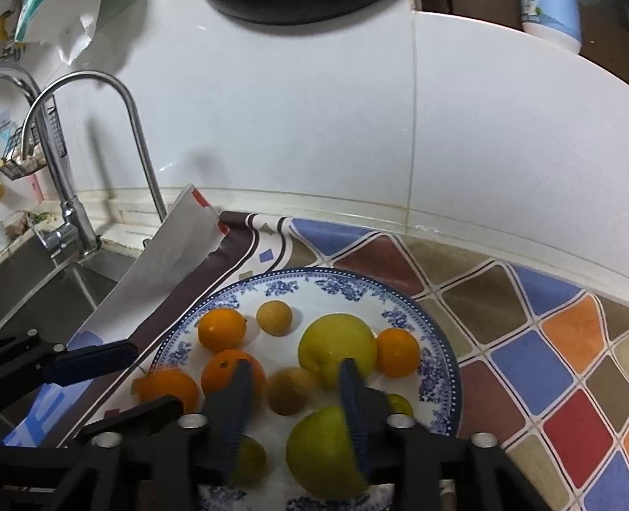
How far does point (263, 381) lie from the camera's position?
0.170 metres

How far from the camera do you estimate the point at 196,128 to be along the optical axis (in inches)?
11.91

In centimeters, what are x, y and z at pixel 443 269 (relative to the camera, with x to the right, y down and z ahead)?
(11.7, 1.0, 24.5)

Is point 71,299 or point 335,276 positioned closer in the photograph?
point 335,276

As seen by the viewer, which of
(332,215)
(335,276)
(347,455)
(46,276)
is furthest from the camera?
(46,276)

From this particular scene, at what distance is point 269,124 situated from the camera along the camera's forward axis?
0.885ft

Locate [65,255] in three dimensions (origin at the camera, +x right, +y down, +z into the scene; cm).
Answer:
(-48.2, -1.8, 41.2)

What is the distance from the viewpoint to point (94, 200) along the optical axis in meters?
0.466

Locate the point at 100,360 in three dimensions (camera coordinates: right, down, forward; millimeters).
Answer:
(-116, 54, 118)

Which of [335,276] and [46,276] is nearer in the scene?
[335,276]

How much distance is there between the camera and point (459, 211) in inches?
9.58

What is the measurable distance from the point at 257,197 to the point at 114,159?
11.80 inches

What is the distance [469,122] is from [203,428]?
0.261 meters

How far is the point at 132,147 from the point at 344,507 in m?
0.490

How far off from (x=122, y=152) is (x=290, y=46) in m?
0.327

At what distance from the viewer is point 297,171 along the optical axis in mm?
291

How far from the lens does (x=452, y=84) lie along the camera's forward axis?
0.185 m

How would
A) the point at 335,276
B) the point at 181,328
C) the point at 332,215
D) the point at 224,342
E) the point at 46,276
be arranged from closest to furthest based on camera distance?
the point at 224,342, the point at 181,328, the point at 335,276, the point at 332,215, the point at 46,276

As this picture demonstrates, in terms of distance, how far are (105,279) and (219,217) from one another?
0.668 feet

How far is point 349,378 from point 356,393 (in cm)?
1.1

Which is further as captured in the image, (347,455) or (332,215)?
(332,215)

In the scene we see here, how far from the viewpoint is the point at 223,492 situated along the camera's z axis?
0.113 meters

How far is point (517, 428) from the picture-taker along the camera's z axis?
0.451ft
